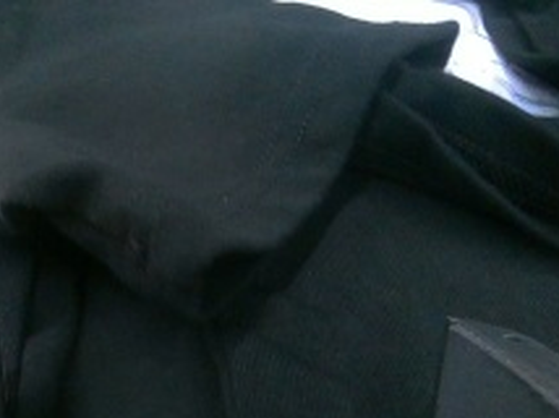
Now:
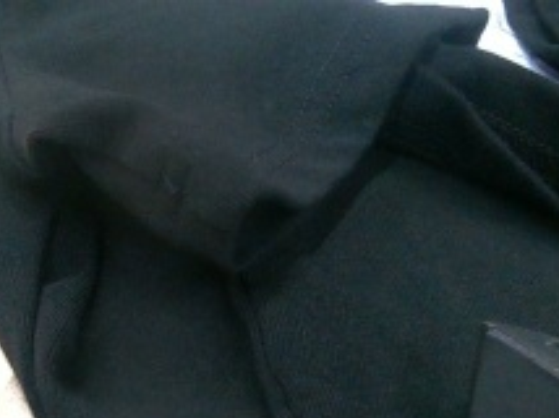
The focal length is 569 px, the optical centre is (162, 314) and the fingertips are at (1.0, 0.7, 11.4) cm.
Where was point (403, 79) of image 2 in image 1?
[367, 107]
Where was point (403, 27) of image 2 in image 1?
[365, 55]
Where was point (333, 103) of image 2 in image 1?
[300, 134]
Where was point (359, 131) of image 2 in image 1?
[325, 162]
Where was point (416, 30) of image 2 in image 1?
[378, 57]
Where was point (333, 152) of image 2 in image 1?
[300, 186]
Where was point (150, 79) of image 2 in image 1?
[122, 120]
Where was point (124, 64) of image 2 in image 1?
[97, 106]
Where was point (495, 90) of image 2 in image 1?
[457, 113]
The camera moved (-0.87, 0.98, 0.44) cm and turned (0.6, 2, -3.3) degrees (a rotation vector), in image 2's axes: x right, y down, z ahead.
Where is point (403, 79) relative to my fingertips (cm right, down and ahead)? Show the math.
In image 1: (367, 107)
Lens distortion: small
With the camera's turn undone = (367, 107) rotated by (-0.6, -2, 3.3) degrees = (355, 128)
Shift in y = 128 - 79 = 49 px
Pixels from centre = 128 - 314 = -186 px
Depth = (focal length * move down - pixels from centre * move ahead) / shift = (569 * 0.98 - (-186) * 0.44) / 49 = (557.62 - (-81.84)) / 49 = 639.46 / 49 = 13.1 cm
Right of the camera = (x - centre x) * depth / focal length = (403 - 162) * 13.1 / 569 = 5.5 cm
Down from the camera = (y - centre y) * depth / focal length = (79 - 314) * 13.1 / 569 = -5.4 cm
From the fingertips = (right, down, depth) - fingertips = (5.5, -5.4, 13.1) - (1.0, 0.7, 11.4) = (4.5, -6.1, 1.7) cm
If I closed now, would that point be between the fingertips? no
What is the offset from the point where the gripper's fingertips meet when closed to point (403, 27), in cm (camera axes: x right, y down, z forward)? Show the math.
In image 1: (365, 55)
Lens distortion: small
With the camera's turn undone = (365, 55) rotated by (-0.6, -2, 3.3) degrees = (356, 77)
Shift in y = 77 - 27 = 50 px
Pixels from centre = 77 - 314 = -237 px
Depth = (focal length * move down - pixels from centre * move ahead) / shift = (569 * 0.98 - (-237) * 0.44) / 50 = (557.62 - (-104.28)) / 50 = 661.9 / 50 = 13.2 cm
Right of the camera = (x - centre x) * depth / focal length = (403 - 162) * 13.2 / 569 = 5.6 cm
Down from the camera = (y - centre y) * depth / focal length = (27 - 314) * 13.2 / 569 = -6.7 cm
From the fingertips = (right, down, depth) - fingertips = (5.6, -6.7, 13.2) - (1.0, 0.7, 11.4) = (4.6, -7.4, 1.8) cm
If I closed now, would that point be between the fingertips? no
